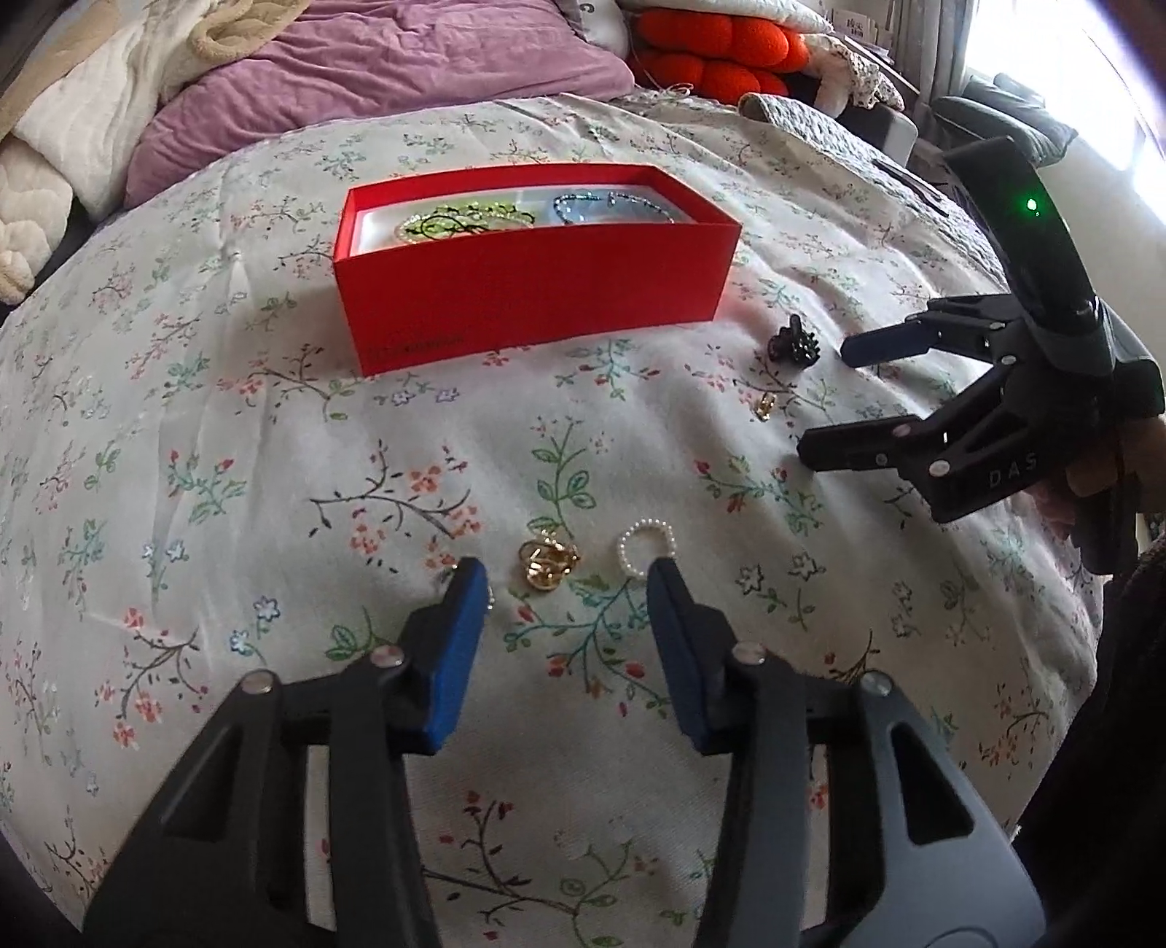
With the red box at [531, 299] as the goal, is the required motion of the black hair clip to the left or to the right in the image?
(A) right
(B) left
B
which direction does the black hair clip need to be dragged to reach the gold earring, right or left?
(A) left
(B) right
A
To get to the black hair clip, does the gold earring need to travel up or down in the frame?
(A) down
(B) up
B
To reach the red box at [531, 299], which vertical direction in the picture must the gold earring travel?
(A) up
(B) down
A
